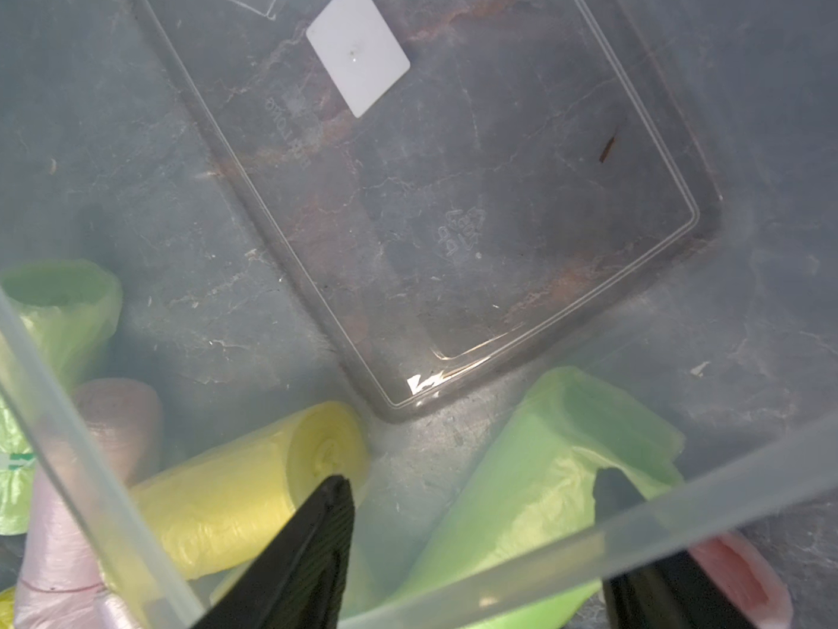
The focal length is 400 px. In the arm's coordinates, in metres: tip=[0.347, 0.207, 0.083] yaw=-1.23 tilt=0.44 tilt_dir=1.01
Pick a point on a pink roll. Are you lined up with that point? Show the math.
Pink roll: pixel (53, 560)
Where the gripper would land: (523, 390)
Offset right in the picture ≈ -0.238 m
Offset up in the picture ≈ -0.099 m
Picture right, in the arm's axes = (cos(yaw), sin(yaw)) = (cos(-1.23), sin(-1.23)) = (0.334, -0.942)
Picture up, in the arm's axes = (-sin(yaw), cos(yaw)) = (0.942, 0.334)
Move = offset right * picture right + offset up * picture up = -0.238 * (0.334, -0.942) + (-0.099) * (0.942, 0.334) = (-0.173, 0.191) m
Goal = tip + move = (0.347, 0.207) + (-0.173, 0.191) = (0.174, 0.398) m
Distance to move = sqrt((-0.173)^2 + 0.191^2) = 0.258 m
Lined up (within 0.02 m)? 0.258 >= 0.02, so no
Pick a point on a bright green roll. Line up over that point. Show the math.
Bright green roll: pixel (65, 297)
Where the gripper would land: (523, 390)
Offset right in the picture ≈ -0.228 m
Offset up in the picture ≈ 0.029 m
Picture right, in the arm's axes = (cos(yaw), sin(yaw)) = (cos(-1.23), sin(-1.23)) = (0.334, -0.942)
Picture up, in the arm's axes = (-sin(yaw), cos(yaw)) = (0.942, 0.334)
Move = offset right * picture right + offset up * picture up = -0.228 * (0.334, -0.942) + 0.029 * (0.942, 0.334) = (-0.049, 0.224) m
Goal = tip + move = (0.347, 0.207) + (-0.049, 0.224) = (0.298, 0.431) m
Distance to move = sqrt((-0.049)^2 + 0.224^2) = 0.229 m
Lined up already (within 0.02 m)? 0.229 >= 0.02, so no
